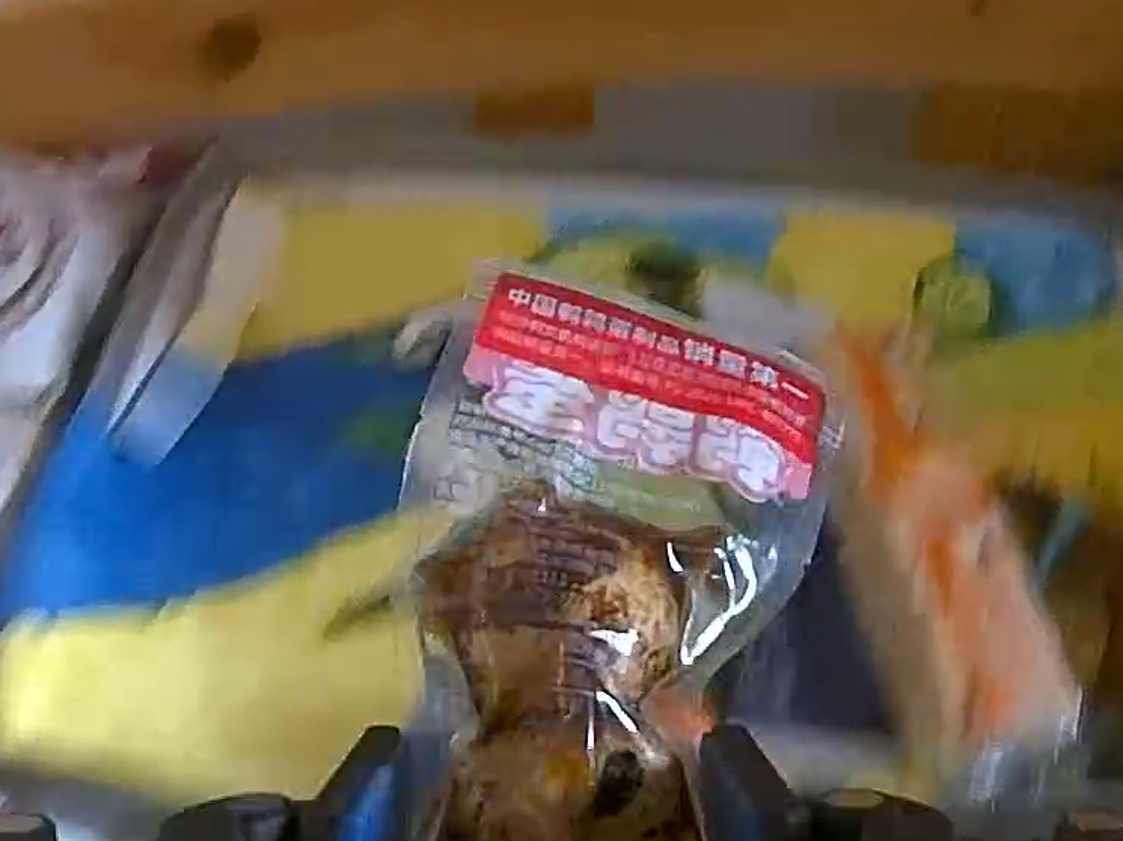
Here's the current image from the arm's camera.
[request] Need to know how long the red label seen at (650, 394) is before moving on.
[reply] 55 millimetres
[request] Depth estimate for the red label seen at (650, 394), please.
[reply] 167 millimetres
